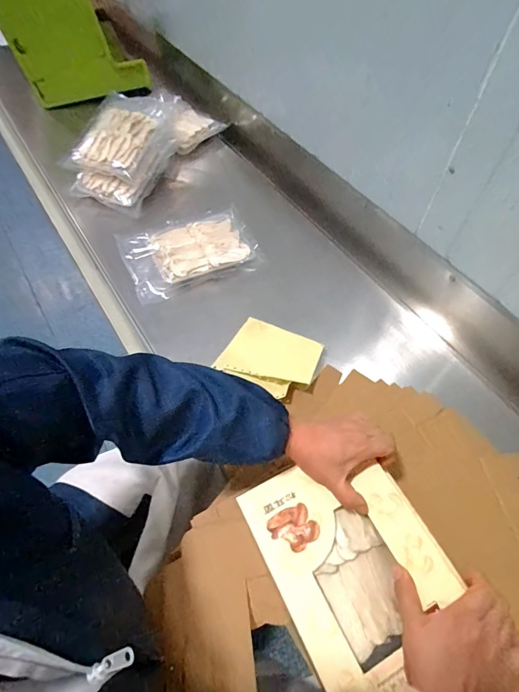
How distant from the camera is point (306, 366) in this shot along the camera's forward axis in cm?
57.8

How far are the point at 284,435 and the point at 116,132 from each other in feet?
2.397

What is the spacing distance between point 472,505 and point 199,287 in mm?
557

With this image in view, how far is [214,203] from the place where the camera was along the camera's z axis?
2.619ft

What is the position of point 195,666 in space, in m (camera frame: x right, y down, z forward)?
(-0.068, 0.341, 0.384)

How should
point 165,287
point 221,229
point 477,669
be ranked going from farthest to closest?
point 221,229 → point 165,287 → point 477,669

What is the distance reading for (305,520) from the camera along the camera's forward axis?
0.413 metres

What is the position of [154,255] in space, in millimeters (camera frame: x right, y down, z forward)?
(-192, -164, 695)

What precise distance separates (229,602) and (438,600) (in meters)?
0.224

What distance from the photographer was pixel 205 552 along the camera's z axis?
0.442 meters

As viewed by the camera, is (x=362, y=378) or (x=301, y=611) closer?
(x=301, y=611)

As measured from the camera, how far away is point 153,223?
0.775 m

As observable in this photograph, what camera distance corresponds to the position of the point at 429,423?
1.815 ft

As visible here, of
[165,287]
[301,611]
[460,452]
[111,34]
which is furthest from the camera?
[111,34]

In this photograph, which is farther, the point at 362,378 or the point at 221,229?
the point at 221,229

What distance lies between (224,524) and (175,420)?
170 millimetres

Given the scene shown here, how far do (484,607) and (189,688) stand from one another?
0.307m

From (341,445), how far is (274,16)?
1.315 m

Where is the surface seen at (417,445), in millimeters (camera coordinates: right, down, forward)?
(241, 153, 562)

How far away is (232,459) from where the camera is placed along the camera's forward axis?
15.94 inches

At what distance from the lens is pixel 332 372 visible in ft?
1.986

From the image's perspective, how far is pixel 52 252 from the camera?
113.3 centimetres

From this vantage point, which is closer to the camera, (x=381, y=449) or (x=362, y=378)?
(x=381, y=449)
